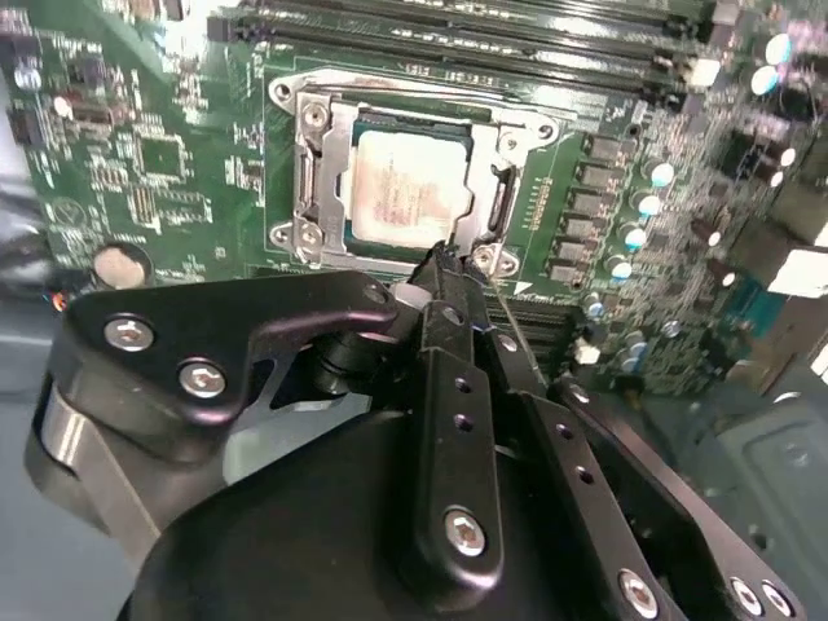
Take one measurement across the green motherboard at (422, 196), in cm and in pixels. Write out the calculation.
Physical size ~ 28.7 cm
Edge pixels: (39, 196), (775, 196)
Apparent size = 775 - 39 = 736 px
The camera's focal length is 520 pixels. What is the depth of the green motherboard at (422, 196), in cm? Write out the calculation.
Distance from the camera = focal length * physical size / apparent size = 520 * 28.7 / 736 = 20.3 cm
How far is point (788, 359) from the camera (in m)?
0.21
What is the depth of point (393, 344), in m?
0.11
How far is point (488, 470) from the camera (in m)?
0.07
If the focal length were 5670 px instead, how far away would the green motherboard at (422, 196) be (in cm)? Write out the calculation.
Distance from the camera = focal length * physical size / apparent size = 5670 * 28.7 / 736 = 221.1 cm
